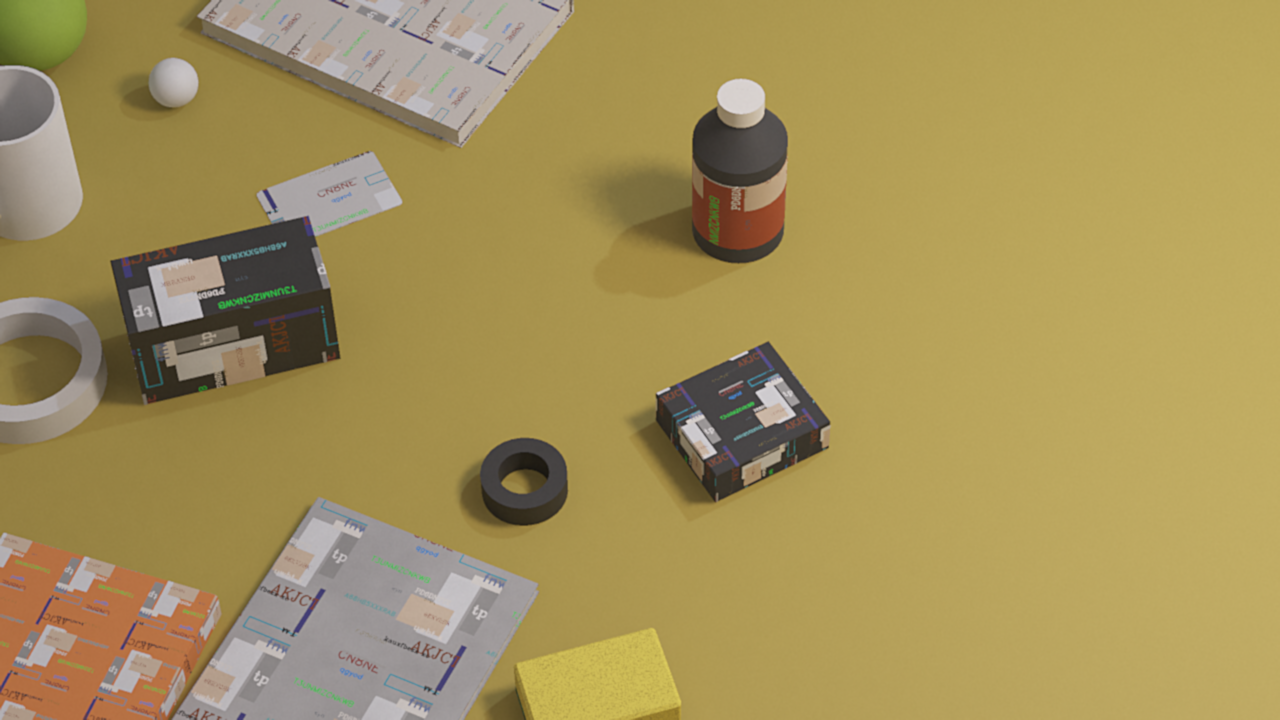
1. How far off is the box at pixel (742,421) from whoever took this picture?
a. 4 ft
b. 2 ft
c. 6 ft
c
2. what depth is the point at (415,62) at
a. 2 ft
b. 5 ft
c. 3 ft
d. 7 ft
d
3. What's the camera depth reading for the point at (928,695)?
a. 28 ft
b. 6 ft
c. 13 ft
b
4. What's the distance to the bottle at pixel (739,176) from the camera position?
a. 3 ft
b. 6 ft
b
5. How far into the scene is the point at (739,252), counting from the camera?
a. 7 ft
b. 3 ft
a
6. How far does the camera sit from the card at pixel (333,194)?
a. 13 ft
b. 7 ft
b
